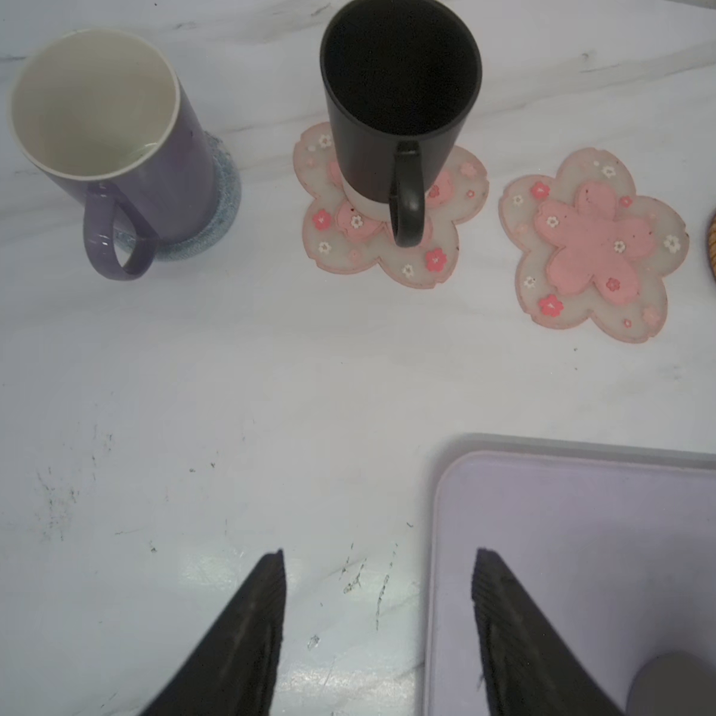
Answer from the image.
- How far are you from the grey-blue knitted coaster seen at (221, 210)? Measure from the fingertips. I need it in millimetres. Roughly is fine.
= 274
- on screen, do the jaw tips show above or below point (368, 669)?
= above
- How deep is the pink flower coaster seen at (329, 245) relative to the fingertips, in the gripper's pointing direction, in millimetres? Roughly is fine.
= 239
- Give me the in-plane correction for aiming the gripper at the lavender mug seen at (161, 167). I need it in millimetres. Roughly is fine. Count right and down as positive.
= -118, -72
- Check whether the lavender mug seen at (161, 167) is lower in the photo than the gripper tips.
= no
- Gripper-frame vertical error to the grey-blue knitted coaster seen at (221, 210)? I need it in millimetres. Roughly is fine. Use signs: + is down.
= -39
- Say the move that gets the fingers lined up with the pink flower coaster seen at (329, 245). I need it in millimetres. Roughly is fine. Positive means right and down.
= -39, -17
